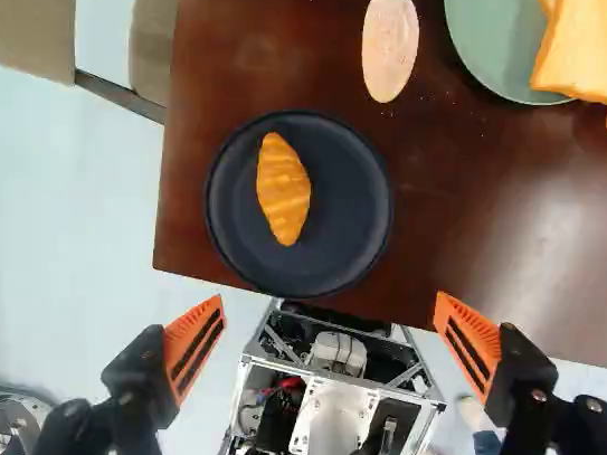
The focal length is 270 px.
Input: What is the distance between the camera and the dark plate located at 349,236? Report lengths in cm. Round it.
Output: Maybe 38 centimeters.
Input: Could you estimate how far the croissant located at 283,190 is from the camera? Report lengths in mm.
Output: 333 millimeters.
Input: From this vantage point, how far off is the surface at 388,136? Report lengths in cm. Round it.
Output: Estimated at 35 centimeters.
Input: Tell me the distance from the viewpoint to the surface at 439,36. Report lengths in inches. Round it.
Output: That's 13 inches.
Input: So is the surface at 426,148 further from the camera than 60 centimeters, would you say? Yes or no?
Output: no
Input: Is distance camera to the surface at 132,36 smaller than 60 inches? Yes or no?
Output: yes
